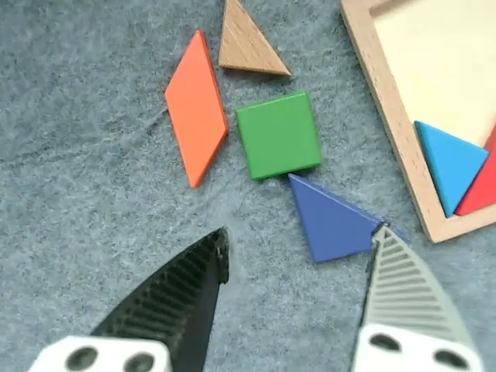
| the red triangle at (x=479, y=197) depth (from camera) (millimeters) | 162 |
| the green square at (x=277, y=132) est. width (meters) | 0.035 |
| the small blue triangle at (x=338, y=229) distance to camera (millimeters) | 173 |
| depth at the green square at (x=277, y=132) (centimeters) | 16.7 |
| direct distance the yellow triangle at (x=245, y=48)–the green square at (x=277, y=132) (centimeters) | 4.1 |
